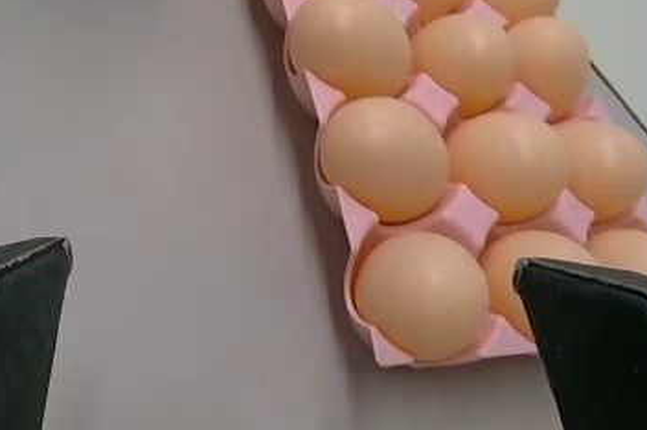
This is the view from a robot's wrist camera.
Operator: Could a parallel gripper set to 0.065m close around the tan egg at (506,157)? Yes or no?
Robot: yes
